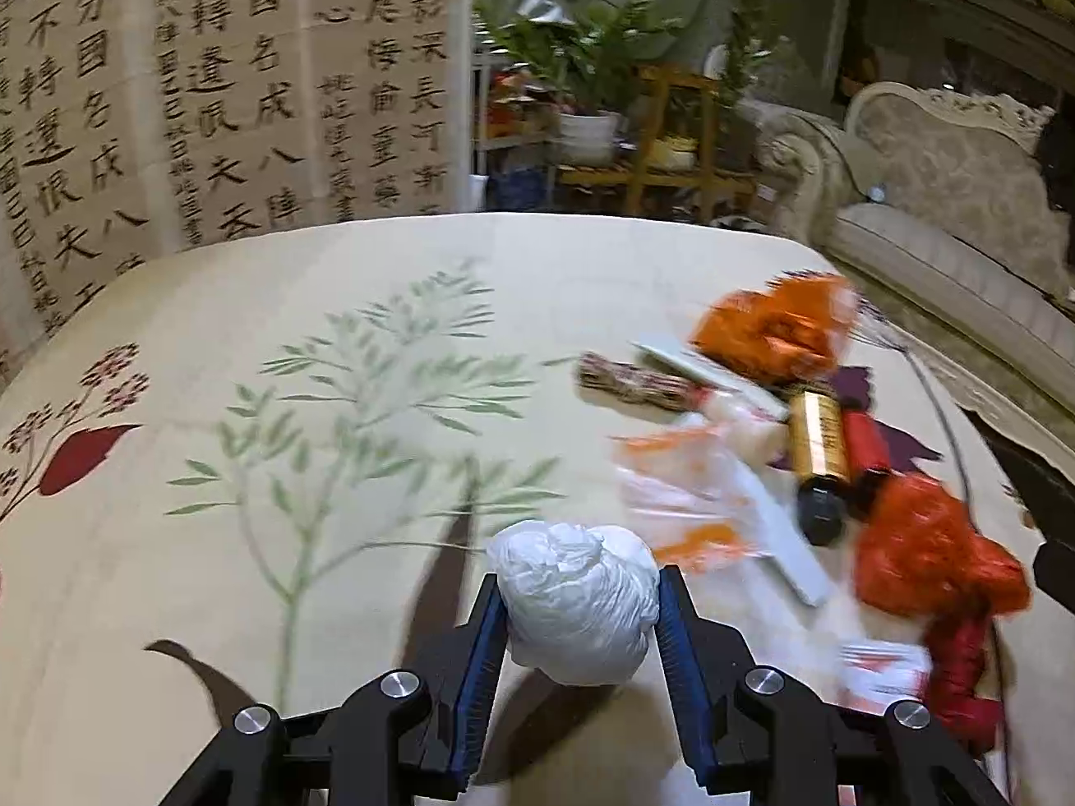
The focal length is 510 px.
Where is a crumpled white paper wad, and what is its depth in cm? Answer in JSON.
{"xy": [574, 602], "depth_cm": 10.0}
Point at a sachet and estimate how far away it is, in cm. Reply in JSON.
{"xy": [878, 676], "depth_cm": 13.2}
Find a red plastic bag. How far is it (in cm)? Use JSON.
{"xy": [932, 561], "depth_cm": 13.6}
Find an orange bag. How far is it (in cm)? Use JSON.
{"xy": [772, 327], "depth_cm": 23.7}
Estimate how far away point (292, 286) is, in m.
0.313
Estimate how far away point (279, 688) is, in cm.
12.9
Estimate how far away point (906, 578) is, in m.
0.143
